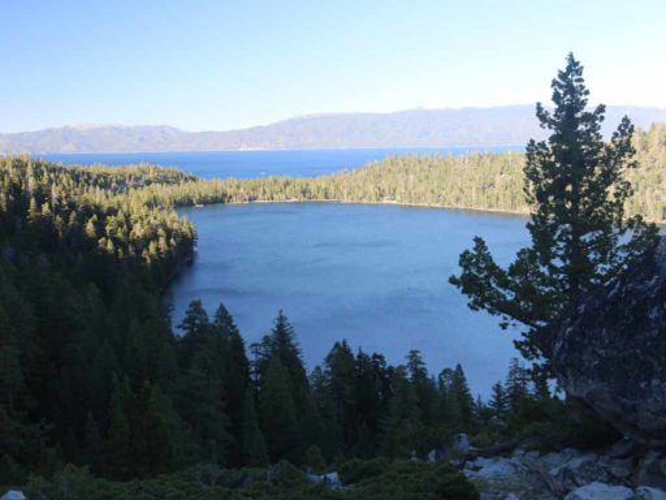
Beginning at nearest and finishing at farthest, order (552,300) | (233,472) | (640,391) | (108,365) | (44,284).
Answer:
(640,391) → (233,472) → (552,300) → (108,365) → (44,284)

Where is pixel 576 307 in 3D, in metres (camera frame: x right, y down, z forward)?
(4.66, 1.10, 11.98)

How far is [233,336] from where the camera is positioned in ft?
162

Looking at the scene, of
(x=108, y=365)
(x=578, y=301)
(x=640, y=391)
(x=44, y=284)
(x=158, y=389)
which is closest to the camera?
(x=640, y=391)

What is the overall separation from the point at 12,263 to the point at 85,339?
30.4 m

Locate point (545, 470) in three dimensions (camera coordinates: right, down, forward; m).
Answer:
(4.00, 4.15, 11.84)

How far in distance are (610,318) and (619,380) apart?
1104mm

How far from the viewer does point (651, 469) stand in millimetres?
10023

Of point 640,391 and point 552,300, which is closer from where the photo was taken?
point 640,391

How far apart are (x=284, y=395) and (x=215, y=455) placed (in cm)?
642

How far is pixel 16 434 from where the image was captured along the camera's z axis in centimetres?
2839

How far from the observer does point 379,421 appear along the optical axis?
139 feet

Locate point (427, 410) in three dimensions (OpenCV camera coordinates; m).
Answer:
(6.26, 10.70, 41.54)

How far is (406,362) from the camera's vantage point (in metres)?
59.3

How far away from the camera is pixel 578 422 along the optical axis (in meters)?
12.4

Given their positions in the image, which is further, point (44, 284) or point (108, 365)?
point (44, 284)

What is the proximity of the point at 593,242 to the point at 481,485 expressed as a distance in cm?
1034

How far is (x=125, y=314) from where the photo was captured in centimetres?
5422

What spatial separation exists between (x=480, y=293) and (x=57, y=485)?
12917mm

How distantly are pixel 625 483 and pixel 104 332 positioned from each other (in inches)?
1668

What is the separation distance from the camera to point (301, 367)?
155 feet

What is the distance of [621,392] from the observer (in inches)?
402

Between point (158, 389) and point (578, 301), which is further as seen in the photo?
point (158, 389)
